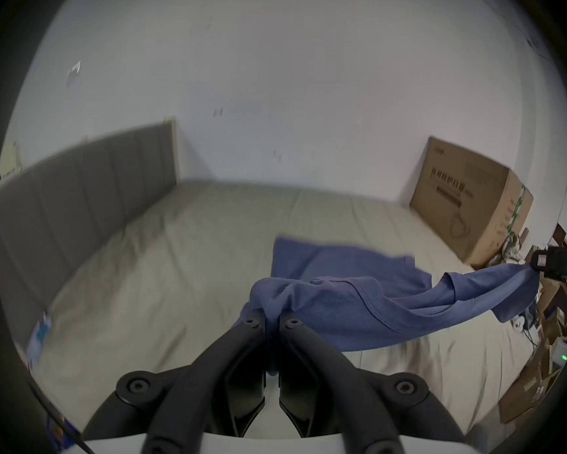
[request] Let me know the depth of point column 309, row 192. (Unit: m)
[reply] 0.98 metres
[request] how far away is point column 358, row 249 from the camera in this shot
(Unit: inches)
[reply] 23 inches
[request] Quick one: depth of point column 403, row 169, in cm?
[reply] 98 centimetres
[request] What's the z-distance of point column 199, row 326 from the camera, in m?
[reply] 0.31 metres
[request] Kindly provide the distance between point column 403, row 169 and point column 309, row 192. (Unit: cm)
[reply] 64 centimetres
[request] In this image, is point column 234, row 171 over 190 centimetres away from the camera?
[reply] nope
